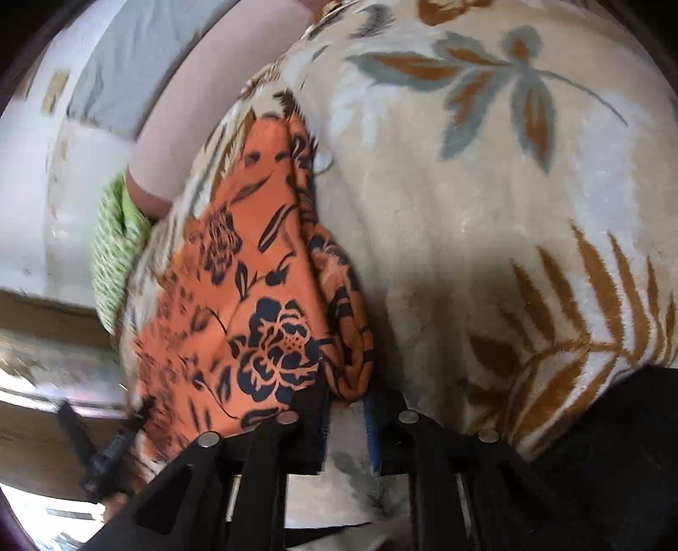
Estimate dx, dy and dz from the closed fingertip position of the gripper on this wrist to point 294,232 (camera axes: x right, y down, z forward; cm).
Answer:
(-2.9, -7.3, 1.1)

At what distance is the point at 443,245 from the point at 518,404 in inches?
2.77

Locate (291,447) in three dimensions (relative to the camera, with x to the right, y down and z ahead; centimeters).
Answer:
(-1.6, 4.6, 7.0)

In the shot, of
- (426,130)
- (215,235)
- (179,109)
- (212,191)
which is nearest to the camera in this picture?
(426,130)

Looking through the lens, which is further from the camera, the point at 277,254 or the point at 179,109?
the point at 179,109

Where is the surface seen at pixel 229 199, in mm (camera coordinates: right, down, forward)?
(-100, -85, 200)

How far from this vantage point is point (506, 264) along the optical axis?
3.34 inches

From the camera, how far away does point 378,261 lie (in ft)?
0.395

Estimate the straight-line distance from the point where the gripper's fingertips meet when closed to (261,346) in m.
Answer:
0.049

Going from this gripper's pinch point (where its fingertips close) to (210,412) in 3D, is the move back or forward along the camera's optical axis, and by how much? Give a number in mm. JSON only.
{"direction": "forward", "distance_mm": 34}

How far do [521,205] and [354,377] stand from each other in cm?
9.9

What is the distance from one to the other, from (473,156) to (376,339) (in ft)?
0.310

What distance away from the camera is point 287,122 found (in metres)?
0.199

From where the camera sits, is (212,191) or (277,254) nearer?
(277,254)

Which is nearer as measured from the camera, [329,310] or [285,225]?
[329,310]

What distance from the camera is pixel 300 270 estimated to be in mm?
129

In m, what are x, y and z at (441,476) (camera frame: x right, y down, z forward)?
(0.025, 0.046, 0.052)

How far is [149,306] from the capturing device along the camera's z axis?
1.639ft

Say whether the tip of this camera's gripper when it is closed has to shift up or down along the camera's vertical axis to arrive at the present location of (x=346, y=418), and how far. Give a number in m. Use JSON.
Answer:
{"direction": "down", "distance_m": 0.028}

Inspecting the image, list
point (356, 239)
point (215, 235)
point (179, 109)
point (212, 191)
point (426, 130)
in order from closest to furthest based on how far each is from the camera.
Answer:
1. point (426, 130)
2. point (356, 239)
3. point (215, 235)
4. point (212, 191)
5. point (179, 109)

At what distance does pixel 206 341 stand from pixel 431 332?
0.549 feet

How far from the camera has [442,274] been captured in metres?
0.100

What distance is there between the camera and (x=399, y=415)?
0.080 metres

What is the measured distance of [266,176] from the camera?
17.4cm

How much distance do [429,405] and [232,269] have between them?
6.01 inches

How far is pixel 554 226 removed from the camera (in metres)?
0.073

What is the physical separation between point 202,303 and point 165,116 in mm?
593
